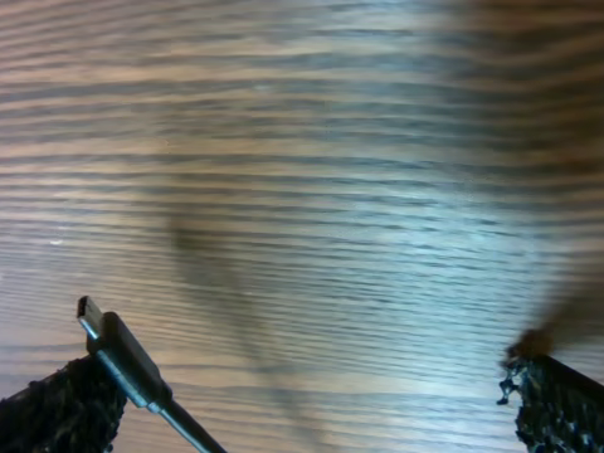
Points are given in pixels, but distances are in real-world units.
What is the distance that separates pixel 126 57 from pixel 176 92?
0.46 inches

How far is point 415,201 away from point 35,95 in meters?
0.088

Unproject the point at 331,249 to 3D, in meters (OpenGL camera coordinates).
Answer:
(0.007, -0.005, -0.096)

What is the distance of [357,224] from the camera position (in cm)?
8.9

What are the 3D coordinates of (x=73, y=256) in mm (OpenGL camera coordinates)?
(-70, -9, -130)

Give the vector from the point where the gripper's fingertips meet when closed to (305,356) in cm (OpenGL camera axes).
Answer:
(-0.5, -0.5, -3.0)

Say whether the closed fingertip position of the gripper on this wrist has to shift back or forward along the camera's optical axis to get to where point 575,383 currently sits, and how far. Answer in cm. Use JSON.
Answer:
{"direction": "back", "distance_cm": 2.0}

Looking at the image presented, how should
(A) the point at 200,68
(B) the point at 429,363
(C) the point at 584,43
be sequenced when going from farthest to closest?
(B) the point at 429,363
(A) the point at 200,68
(C) the point at 584,43

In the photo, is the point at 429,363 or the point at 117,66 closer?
the point at 117,66

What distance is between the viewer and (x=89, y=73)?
0.088m

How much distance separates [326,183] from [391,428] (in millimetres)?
94

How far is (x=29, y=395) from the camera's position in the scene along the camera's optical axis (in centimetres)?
7.2

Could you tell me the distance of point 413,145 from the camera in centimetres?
7.5

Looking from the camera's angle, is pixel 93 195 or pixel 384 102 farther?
pixel 93 195

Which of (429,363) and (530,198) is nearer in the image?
(530,198)

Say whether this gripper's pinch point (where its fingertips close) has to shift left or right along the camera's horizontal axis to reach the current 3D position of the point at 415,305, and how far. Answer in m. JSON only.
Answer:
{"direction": "right", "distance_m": 0.022}

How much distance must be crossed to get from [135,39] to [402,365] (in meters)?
0.102

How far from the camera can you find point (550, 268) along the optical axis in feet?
0.265

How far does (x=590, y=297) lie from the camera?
0.082 metres

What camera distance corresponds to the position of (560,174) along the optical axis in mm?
69

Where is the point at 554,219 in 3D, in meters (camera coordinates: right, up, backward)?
(0.048, 0.001, -0.074)

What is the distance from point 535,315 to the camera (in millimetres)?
89

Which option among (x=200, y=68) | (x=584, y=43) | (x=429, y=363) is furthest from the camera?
(x=429, y=363)

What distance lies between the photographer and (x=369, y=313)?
10.5 cm

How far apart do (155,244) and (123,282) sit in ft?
0.082

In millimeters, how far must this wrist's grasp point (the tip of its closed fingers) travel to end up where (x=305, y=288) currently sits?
22

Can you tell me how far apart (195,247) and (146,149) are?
0.028 meters
